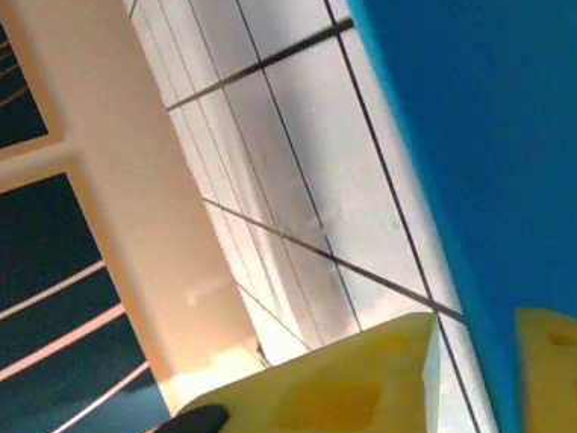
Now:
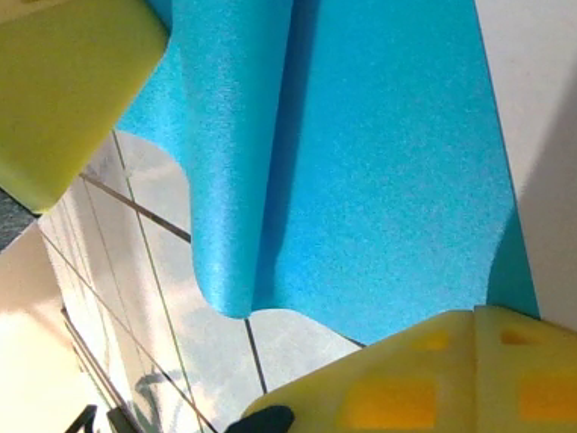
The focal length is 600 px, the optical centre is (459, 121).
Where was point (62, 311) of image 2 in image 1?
[259, 350]
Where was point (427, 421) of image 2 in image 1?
on the gripper
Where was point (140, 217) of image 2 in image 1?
[340, 270]
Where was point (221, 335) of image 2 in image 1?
hidden
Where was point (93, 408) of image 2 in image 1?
out of view
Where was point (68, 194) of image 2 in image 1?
[265, 250]
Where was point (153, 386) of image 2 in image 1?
hidden
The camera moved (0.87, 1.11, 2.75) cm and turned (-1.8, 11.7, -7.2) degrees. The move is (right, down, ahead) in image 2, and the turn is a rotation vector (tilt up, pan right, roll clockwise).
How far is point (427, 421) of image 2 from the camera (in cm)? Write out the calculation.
Same point in image 1: it moves with the camera, so can't triangulate
Depth by eye ≈ 6.9 cm
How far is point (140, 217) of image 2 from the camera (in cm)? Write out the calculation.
Same point in image 1: (340, 270)
Lens distortion: small
With the camera's turn undone = (340, 270) rotated by (1.8, -11.7, 7.2) degrees = (189, 234)
Disparity in x = 189 - 140 = 49 px
Pixels from centre = 189 - 459 = -270 px
Depth = (focal length × move right - pixels from centre × move ahead) / disparity = (600 × 0.87 - (-270) × 2.75) / 49 = (522 - (-742.5)) / 49 = 1264.5 / 49 = 25.8 cm
